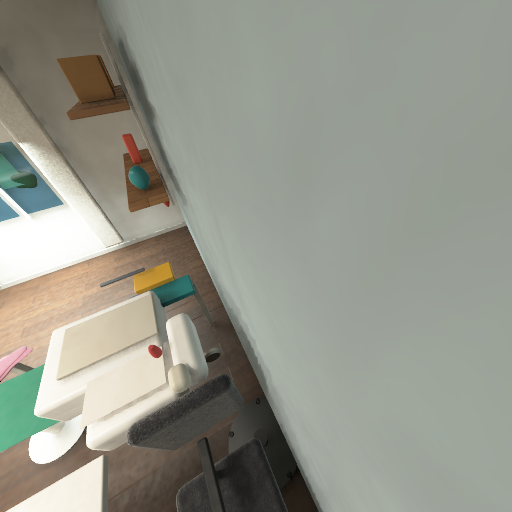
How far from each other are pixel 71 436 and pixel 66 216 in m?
2.521

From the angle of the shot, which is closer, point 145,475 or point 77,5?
point 145,475

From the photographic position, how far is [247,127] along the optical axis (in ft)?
0.612

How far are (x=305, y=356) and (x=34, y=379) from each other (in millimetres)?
1811

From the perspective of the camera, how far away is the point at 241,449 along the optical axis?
3.686 feet

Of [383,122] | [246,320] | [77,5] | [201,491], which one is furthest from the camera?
[77,5]

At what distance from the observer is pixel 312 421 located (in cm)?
42.2

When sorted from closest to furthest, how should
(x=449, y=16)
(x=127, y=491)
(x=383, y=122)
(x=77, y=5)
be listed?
(x=449, y=16) < (x=383, y=122) < (x=127, y=491) < (x=77, y=5)

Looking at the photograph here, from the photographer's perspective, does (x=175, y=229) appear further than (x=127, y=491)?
Yes

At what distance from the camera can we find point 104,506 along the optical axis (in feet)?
2.875

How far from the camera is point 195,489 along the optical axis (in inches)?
40.55

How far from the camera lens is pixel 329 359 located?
221 millimetres

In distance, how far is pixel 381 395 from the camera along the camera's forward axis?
0.158m

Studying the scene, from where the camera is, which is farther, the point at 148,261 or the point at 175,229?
the point at 175,229

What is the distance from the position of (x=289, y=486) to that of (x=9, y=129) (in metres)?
3.798

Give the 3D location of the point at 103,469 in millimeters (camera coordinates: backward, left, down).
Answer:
(-950, 700, 980)

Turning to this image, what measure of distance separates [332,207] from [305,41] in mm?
82

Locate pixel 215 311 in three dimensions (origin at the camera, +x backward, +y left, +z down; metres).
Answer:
(-2.373, 0.464, 0.637)

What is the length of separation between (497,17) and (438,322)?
0.100 meters

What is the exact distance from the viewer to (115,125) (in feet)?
8.081

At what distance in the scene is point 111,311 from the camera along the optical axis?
4.140 ft

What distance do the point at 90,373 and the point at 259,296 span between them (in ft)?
3.801

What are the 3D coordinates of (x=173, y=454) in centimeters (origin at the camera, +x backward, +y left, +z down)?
(-154.6, 61.6, 148.3)
